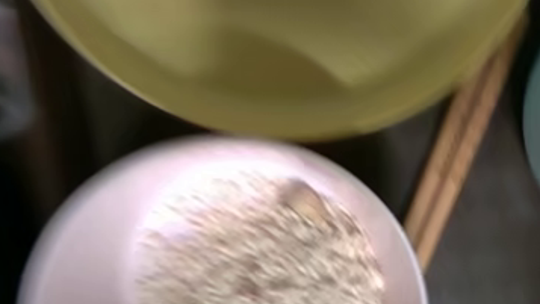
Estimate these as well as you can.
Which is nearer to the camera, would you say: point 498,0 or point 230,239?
Point 498,0
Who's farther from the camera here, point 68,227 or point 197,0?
Point 197,0
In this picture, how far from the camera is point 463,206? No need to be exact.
~191mm
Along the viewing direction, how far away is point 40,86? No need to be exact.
~193mm
